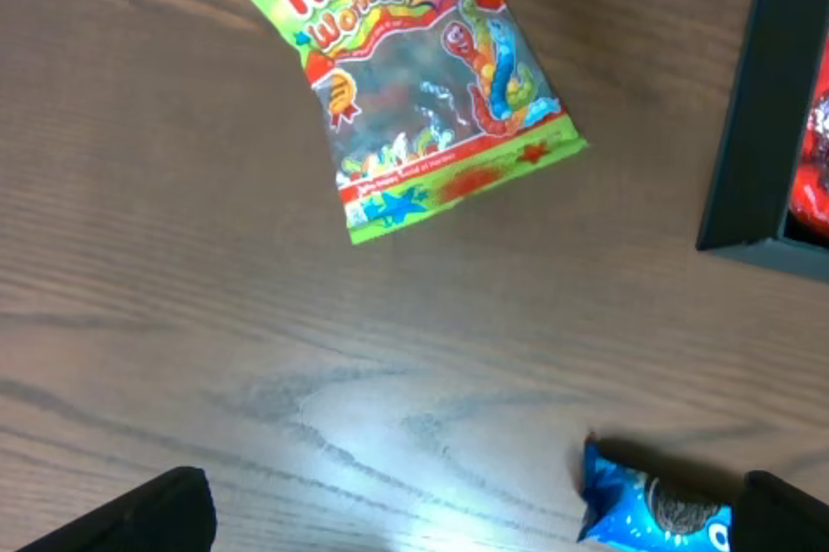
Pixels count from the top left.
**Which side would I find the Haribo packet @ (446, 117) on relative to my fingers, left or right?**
left

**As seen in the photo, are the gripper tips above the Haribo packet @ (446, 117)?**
no

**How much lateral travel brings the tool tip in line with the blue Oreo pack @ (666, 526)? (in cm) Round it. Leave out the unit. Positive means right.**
11

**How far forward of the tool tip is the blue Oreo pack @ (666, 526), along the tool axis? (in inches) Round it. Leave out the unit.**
6

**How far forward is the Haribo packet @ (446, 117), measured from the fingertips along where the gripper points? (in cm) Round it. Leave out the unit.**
24

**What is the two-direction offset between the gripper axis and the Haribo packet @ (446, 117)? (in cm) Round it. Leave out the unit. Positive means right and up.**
[-1, 3]

